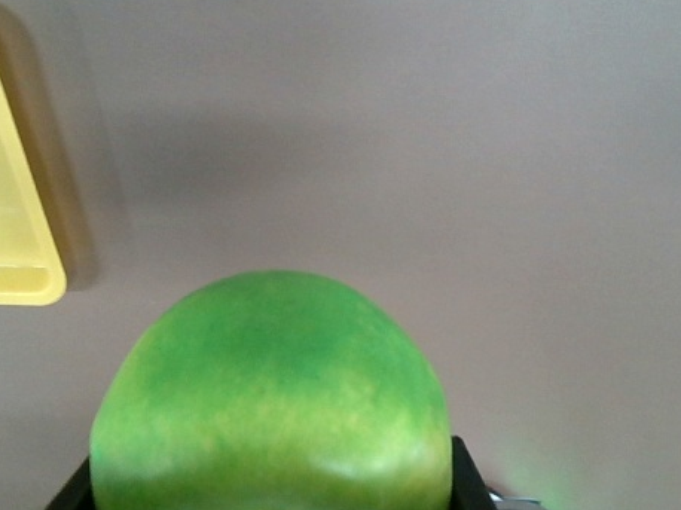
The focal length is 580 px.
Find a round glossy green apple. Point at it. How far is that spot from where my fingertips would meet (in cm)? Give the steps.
Where the fingertips would meet: pixel (280, 454), depth ~ 16.4 cm
Round glossy green apple: pixel (271, 436), depth ~ 10.2 cm
Forward = object depth - fingertip depth = 10.2 - 16.4 = -6.2 cm
Right of the fingertips ~ 0.2 cm
Down from the fingertips ~ -2.6 cm
Total distance = sqrt(forward**2 + right**2 + down**2) = sqrt((-6.2)**2 + 0.2**2 + (-2.6)**2) = 6.7 cm
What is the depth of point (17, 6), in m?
0.414
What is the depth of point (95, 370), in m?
0.610
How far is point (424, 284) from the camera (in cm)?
50.7
